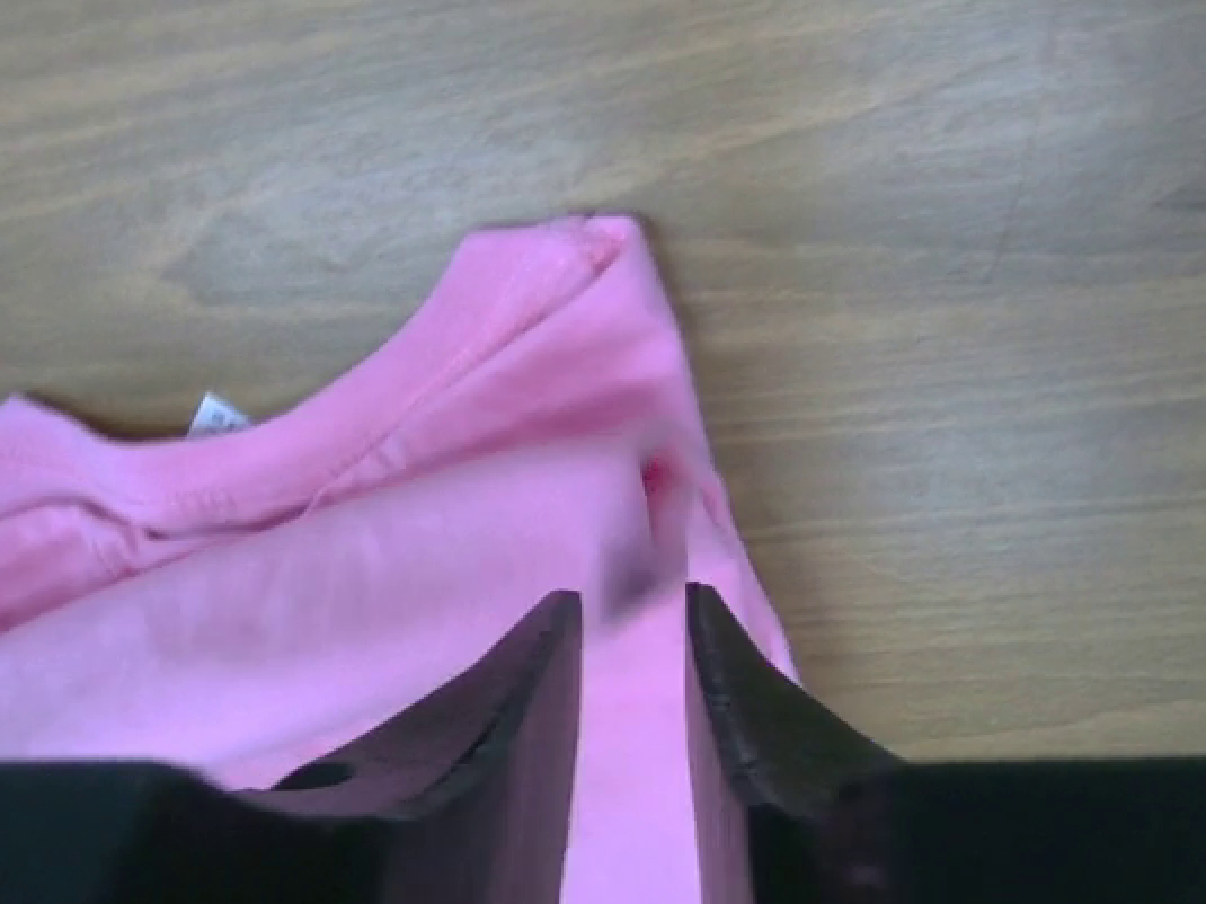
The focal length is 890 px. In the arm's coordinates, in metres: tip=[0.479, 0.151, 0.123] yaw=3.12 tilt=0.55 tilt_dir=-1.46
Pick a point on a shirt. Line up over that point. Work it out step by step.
Shirt: pixel (391, 603)
Spot straight below the gripper: (666, 475)
Offset right in the image ≈ -0.062 m
Offset up in the image ≈ -0.024 m
Image right, in the arm's axes = (cos(yaw), sin(yaw)) = (cos(3.12), sin(3.12)) = (-1.000, 0.022)
Image up, in the arm's axes = (-sin(yaw), cos(yaw)) = (-0.022, -1.000)
Move = offset right × image right + offset up × image up = -0.062 × (-1.000, 0.022) + (-0.024) × (-0.022, -1.000) = (0.063, 0.023) m
Goal = tip + move = (0.479, 0.151) + (0.063, 0.023) = (0.542, 0.174) m
Distance to move = √(0.063² + 0.023²) = 0.067 m
Lined up before moving (within 0.02 m)? 0.067 ≥ 0.02, so no
